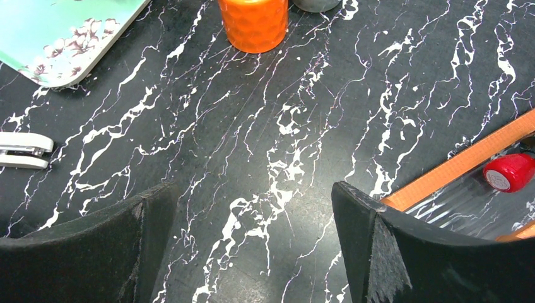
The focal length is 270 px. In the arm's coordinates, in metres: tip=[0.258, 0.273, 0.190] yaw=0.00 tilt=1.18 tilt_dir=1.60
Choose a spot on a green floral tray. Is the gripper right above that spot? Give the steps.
Green floral tray: pixel (60, 34)
Going straight down, the gripper lands at: (271, 214)
Gap right in the image ≈ -0.302 m
Gap up in the image ≈ 0.260 m
Image right, in the arm's axes = (cos(yaw), sin(yaw)) = (cos(0.00), sin(0.00)) = (1.000, 0.000)
Image up, in the arm's axes = (-sin(yaw), cos(yaw)) = (0.000, 1.000)
Move = gap right × image right + gap up × image up = -0.302 × (1.000, 0.000) + 0.260 × (0.000, 1.000) = (-0.302, 0.260) m
Target = tip + move = (0.258, 0.273) + (-0.302, 0.260) = (-0.044, 0.533) m
Distance to move = √((-0.302)² + 0.260²) = 0.399 m
Lined up (within 0.02 m)? 0.399 ≥ 0.02, so no
